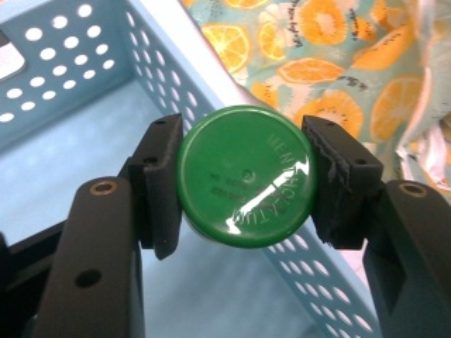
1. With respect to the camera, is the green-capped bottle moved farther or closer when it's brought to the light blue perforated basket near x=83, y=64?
farther
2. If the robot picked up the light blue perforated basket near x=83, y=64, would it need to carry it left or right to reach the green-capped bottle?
right
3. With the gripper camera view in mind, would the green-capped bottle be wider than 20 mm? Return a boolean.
true
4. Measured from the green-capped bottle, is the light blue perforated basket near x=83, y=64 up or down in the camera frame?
up
